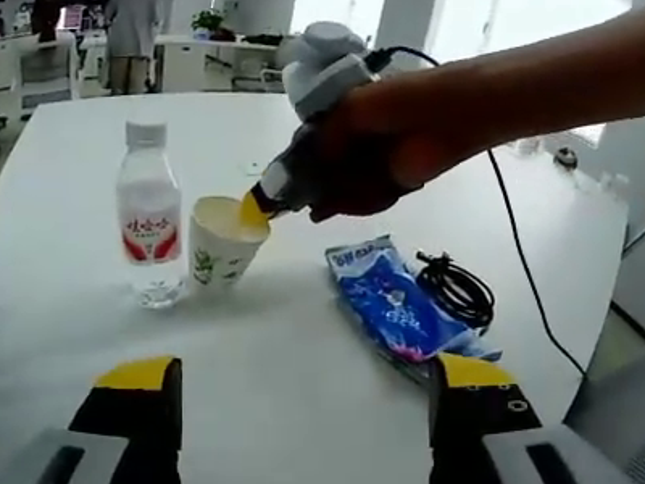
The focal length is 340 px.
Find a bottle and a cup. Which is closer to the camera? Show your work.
Bottle: at (145, 183), depth ≈ 23.3 cm
Cup: at (224, 246), depth ≈ 28.8 cm
Comparison: 23.3 < 28.8
Closer: bottle
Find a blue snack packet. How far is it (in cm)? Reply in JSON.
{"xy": [400, 318], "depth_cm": 31.3}
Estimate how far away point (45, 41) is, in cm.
142.0
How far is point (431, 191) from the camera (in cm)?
67.3
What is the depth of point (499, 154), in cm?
116.1
